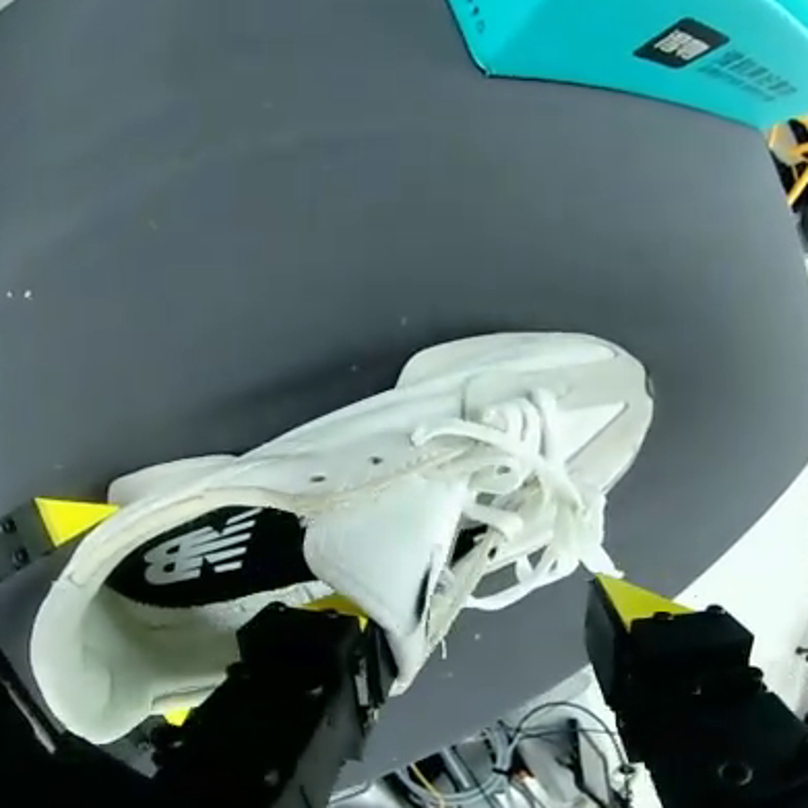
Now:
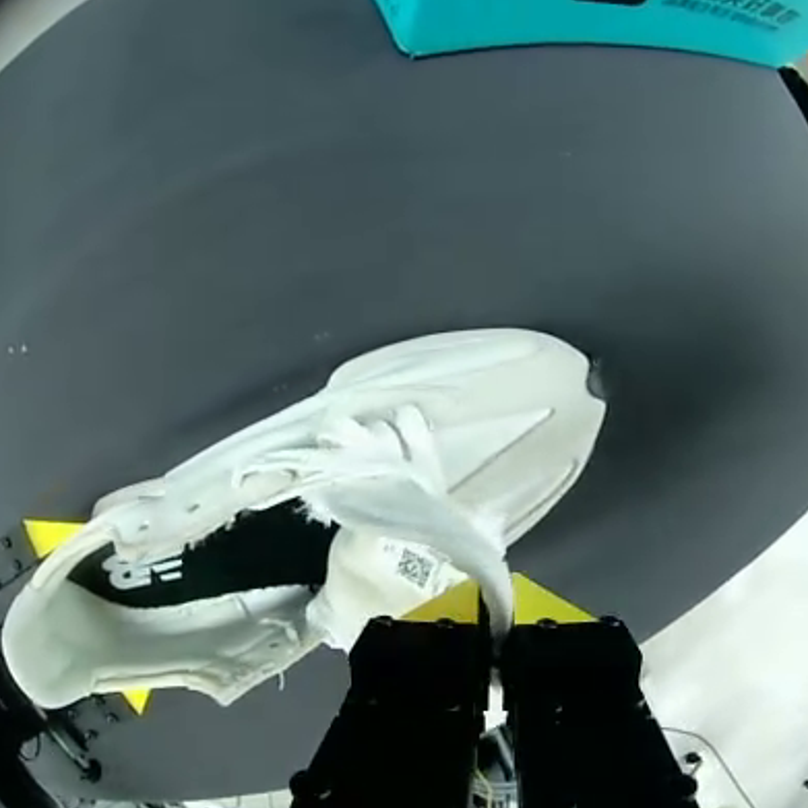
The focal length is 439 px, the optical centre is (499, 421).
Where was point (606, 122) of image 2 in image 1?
[638, 165]
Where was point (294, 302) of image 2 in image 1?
[376, 284]
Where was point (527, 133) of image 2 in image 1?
[581, 164]
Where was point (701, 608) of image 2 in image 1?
hidden
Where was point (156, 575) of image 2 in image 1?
[208, 566]
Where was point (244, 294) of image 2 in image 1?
[323, 267]
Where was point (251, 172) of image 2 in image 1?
[334, 146]
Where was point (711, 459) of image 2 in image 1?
[704, 461]
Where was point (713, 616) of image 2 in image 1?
hidden
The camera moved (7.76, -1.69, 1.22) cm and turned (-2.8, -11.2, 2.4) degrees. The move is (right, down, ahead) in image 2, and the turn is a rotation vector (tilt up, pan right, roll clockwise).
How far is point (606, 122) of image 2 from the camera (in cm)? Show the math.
In image 1: (638, 165)
Lens distortion: too large to triangulate
Depth by eye ~ 22.9 cm
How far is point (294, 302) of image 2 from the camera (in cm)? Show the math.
In image 1: (376, 284)
Lens distortion: too large to triangulate
Depth by eye ~ 19.4 cm
